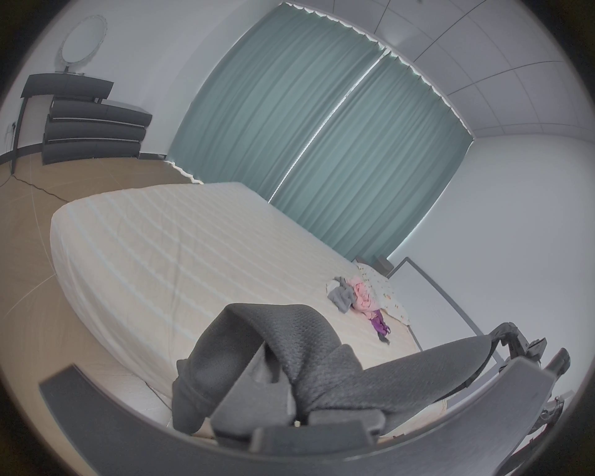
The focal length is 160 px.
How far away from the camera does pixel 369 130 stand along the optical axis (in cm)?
148.9

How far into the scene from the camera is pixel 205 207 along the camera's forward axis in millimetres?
752

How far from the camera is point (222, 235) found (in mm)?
669

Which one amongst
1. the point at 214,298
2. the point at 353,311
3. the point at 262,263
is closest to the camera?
the point at 214,298

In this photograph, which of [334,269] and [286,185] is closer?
[334,269]

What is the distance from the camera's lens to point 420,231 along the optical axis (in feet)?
5.58

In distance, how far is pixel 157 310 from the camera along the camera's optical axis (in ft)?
0.90

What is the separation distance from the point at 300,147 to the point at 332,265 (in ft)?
4.25

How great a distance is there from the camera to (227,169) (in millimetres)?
1768

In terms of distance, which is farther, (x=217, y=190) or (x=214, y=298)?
(x=217, y=190)

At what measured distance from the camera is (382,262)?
74.53 inches

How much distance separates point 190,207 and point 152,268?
0.42 meters

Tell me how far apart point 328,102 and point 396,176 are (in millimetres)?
1152

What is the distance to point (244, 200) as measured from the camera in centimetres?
119.7

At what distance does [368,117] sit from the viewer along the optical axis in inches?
56.68

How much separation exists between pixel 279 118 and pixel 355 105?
0.86m

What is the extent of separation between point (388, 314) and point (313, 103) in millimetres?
2191

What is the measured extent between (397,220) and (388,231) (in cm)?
17.8

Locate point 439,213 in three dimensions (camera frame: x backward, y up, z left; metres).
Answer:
(-1.510, 0.282, -1.713)

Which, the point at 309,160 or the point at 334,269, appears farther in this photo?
the point at 309,160

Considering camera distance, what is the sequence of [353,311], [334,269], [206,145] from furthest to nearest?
[206,145], [334,269], [353,311]

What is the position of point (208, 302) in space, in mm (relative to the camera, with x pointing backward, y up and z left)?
(-387, -179, 242)

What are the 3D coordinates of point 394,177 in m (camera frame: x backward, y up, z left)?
(-1.645, 0.709, -1.156)
